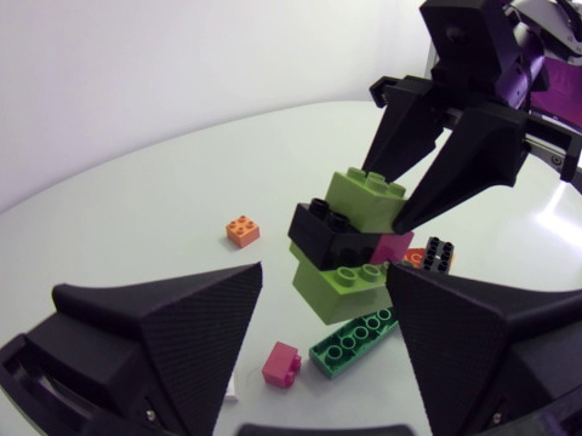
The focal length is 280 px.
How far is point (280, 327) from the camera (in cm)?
24.7
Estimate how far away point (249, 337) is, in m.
0.233
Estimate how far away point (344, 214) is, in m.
0.129
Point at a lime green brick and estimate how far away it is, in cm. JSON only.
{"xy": [361, 198], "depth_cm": 12.2}
